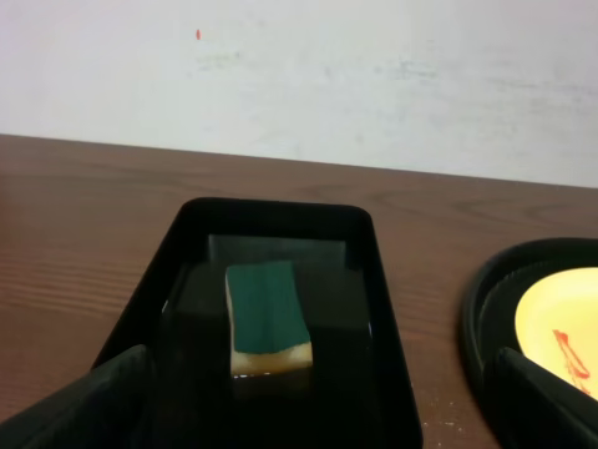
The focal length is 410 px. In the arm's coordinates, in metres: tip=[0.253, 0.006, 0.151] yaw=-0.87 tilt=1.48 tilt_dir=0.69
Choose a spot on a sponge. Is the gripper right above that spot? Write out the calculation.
Sponge: at (270, 337)
Spot straight below the gripper: below the image
Gap right in the image ~ -0.025 m
Gap up in the image ~ 0.133 m
Image right, in the arm's axes = (cos(yaw), sin(yaw)) = (cos(-0.87), sin(-0.87)) = (0.645, -0.764)
Image up, in the arm's axes = (-sin(yaw), cos(yaw)) = (0.764, 0.645)
Move = gap right * image right + gap up * image up = -0.025 * (0.645, -0.764) + 0.133 * (0.764, 0.645) = (0.085, 0.105) m
New position = tip + move = (0.253, 0.006) + (0.085, 0.105) = (0.338, 0.111) m
Distance to move = sqrt(0.085**2 + 0.105**2) = 0.135 m
Lined up (within 0.02 m)? 0.135 >= 0.02, so no
